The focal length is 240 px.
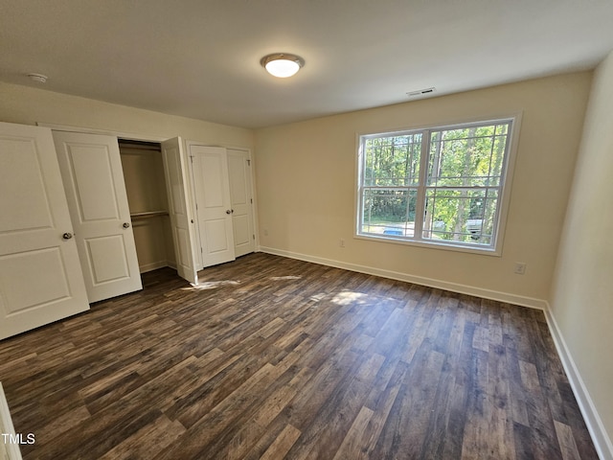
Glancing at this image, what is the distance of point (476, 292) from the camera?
3098 mm

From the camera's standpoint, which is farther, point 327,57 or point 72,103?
point 72,103

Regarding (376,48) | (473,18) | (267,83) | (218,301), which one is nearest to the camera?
(473,18)

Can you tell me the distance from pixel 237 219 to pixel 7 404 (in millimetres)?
3524

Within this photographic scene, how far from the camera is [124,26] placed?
1573 mm

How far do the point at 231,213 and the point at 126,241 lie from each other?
1.73 meters

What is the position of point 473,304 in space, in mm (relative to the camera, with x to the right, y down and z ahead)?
(1992, 885, 2910)

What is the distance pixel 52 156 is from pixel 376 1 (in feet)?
10.8

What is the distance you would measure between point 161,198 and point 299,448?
13.8 feet

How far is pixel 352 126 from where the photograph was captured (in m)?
3.69

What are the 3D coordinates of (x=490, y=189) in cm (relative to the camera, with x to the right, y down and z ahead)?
(219, -48, 290)

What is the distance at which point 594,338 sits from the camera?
161cm

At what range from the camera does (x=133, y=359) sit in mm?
2082

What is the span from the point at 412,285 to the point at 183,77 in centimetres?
368

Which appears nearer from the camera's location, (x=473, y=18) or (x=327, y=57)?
(x=473, y=18)

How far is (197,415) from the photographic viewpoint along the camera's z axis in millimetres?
1575

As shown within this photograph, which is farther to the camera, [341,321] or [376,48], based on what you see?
[341,321]

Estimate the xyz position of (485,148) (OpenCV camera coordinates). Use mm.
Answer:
(2125, -974, 2904)

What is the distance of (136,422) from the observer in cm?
153

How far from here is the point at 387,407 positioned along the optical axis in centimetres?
161

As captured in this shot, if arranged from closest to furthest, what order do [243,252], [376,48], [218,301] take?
[376,48], [218,301], [243,252]

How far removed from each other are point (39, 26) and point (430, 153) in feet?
12.3

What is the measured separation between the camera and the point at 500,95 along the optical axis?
2674 mm
